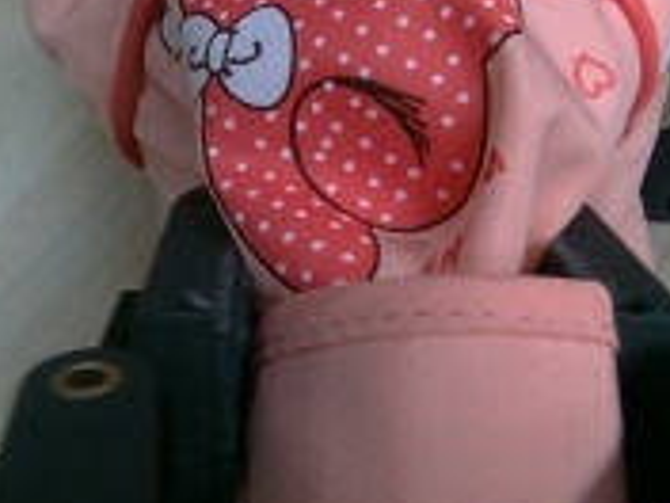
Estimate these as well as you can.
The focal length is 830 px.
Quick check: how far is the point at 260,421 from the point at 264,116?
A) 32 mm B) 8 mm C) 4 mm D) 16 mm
A)

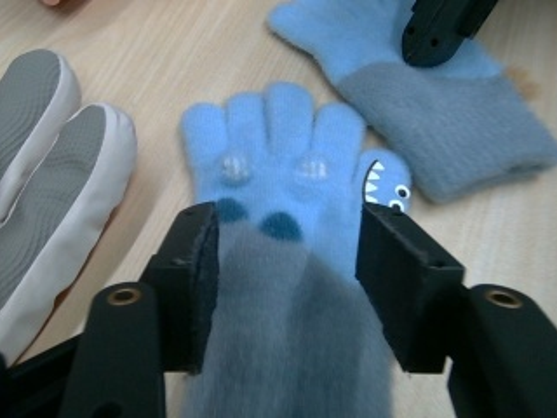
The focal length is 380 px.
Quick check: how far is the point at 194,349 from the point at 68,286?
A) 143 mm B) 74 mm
B)

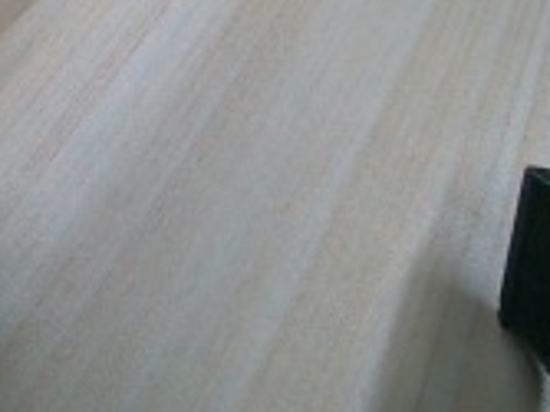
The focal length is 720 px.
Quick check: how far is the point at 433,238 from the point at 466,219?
6 mm.

